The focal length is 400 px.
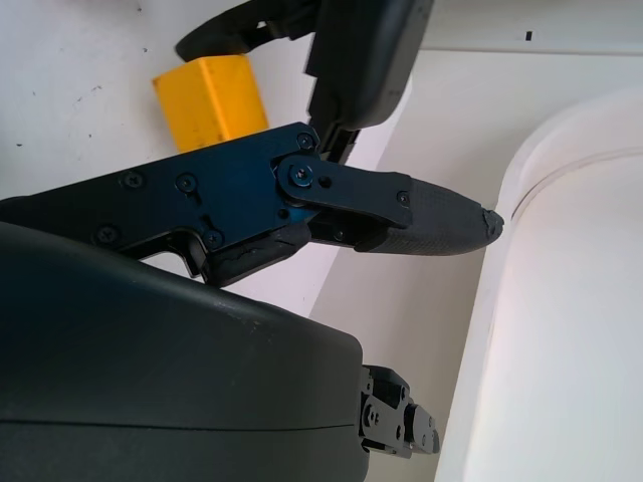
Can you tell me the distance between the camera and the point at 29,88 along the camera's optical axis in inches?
8.98

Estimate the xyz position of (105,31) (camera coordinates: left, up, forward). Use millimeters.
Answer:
(151, 142, 263)

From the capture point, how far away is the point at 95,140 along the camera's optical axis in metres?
0.275

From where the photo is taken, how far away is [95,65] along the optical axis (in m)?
0.263

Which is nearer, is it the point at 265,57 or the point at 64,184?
the point at 64,184

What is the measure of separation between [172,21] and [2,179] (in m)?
0.176

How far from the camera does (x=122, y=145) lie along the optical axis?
29.6 cm

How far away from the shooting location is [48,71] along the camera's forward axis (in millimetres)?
235

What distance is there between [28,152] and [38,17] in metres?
0.077

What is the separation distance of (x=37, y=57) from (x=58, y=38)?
0.019m

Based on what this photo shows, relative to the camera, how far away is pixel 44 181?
0.248 meters

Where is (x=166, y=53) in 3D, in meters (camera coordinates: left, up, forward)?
(0.132, 0.151, 0.315)

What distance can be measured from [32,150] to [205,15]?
0.630 feet

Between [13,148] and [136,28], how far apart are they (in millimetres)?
123

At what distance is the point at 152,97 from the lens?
31.2cm

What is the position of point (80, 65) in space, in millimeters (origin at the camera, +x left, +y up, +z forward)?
(161, 114, 253)

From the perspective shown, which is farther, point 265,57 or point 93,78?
point 265,57

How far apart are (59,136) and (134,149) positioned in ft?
0.198

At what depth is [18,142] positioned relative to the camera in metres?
0.230

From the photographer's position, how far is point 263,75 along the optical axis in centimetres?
44.7
